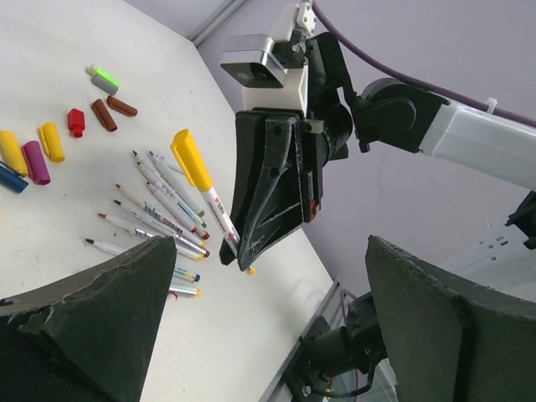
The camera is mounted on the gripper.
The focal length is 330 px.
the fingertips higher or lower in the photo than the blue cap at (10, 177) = lower
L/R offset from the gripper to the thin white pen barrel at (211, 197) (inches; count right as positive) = -1.5
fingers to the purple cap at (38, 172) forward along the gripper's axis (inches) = 4.7
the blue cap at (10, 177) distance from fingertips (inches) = 9.3
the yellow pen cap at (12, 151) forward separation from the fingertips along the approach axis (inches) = 4.9
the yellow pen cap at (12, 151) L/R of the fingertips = left
